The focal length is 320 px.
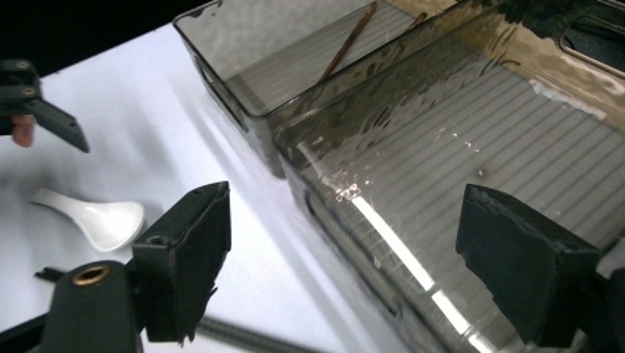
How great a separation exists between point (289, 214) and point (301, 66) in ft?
0.568

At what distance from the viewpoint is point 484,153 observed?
25.5 centimetres

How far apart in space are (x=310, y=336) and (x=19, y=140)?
236 mm

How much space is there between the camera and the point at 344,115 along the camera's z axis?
231mm

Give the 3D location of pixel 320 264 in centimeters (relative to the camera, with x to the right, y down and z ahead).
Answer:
(0.6, 6.1, 22.4)

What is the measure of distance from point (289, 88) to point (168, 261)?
0.283m

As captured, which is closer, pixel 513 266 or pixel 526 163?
pixel 513 266

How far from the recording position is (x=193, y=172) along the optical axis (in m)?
0.284

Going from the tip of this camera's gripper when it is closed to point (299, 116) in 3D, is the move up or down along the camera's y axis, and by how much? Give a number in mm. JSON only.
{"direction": "up", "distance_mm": 46}

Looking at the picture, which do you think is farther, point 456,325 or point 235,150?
point 235,150

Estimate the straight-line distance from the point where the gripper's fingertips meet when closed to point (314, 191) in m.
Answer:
0.057

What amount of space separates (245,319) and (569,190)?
0.805 ft

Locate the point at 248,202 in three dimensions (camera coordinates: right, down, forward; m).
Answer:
(-0.052, 0.021, 0.260)

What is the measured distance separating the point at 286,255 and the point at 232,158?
10.7cm

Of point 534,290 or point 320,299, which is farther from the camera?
point 320,299

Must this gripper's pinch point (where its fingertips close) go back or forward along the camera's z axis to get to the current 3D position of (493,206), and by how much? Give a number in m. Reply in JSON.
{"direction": "back", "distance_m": 0.031}

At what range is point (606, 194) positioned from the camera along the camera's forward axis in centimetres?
22.4

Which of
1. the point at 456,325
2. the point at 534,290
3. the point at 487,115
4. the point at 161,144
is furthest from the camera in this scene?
the point at 161,144

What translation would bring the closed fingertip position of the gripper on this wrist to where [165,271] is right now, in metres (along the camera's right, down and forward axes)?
(-0.038, 0.012, -0.049)

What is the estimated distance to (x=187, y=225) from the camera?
7.0cm

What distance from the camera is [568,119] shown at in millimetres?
264

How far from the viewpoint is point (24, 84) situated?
0.721 ft

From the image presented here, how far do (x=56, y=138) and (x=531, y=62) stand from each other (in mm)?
471

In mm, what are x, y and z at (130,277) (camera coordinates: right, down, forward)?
(-36, 20, 64)

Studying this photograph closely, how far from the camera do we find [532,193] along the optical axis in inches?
9.10

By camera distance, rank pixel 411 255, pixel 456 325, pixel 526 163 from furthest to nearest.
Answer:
pixel 526 163 → pixel 411 255 → pixel 456 325

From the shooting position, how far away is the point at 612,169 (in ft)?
0.766
